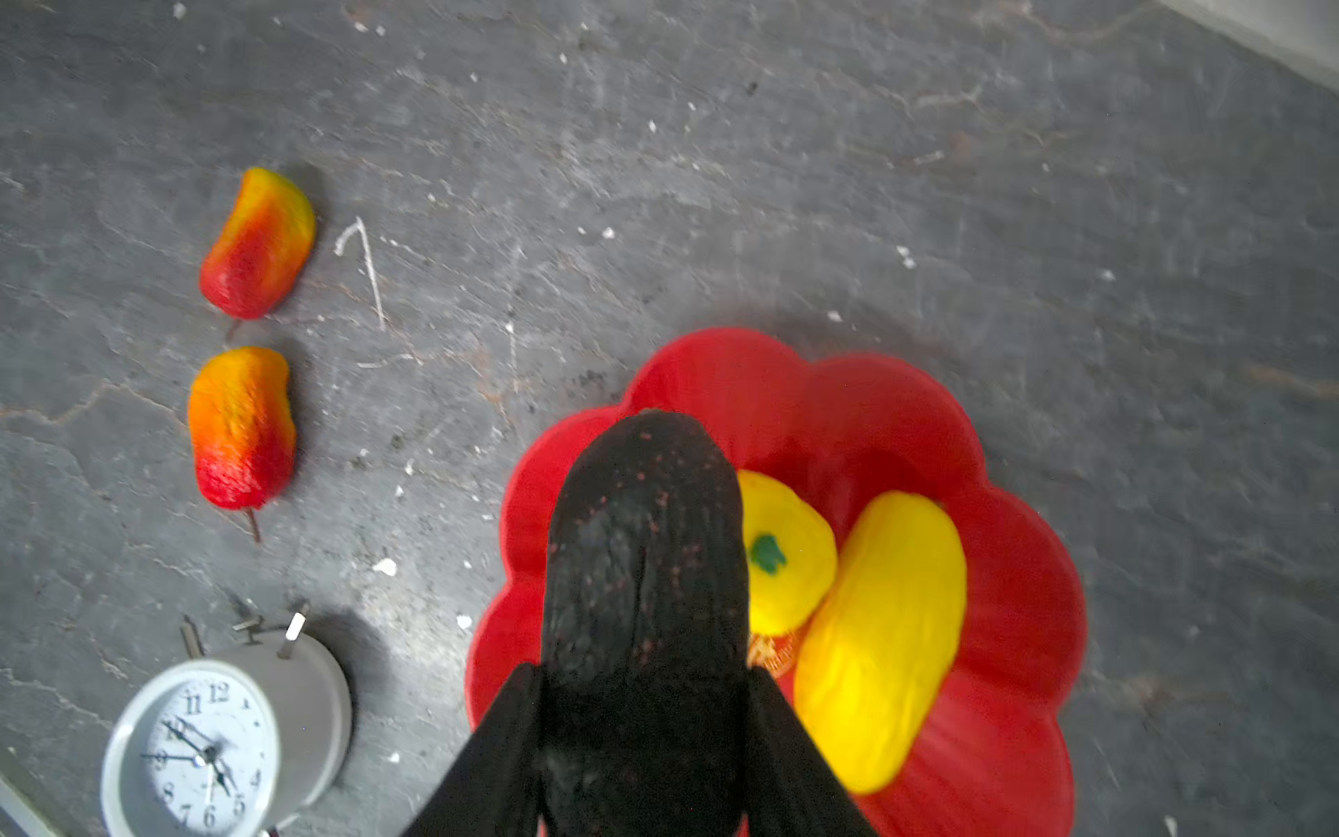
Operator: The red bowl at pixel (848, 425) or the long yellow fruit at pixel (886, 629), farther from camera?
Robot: The red bowl.
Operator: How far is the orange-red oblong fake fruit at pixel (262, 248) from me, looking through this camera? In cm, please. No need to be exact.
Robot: Close to 26 cm.
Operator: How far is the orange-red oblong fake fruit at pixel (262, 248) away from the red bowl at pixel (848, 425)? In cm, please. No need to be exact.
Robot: ~32 cm
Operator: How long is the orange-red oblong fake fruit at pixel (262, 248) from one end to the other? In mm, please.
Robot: It measures roughly 77 mm.
